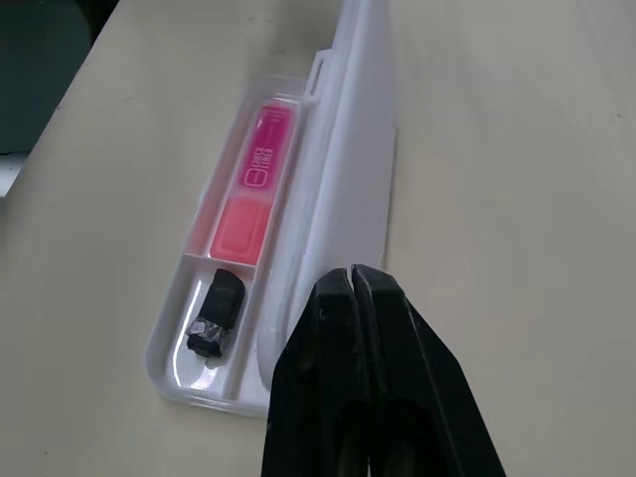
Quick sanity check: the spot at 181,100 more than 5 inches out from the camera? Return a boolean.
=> True
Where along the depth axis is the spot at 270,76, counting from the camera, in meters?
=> 0.265 meters
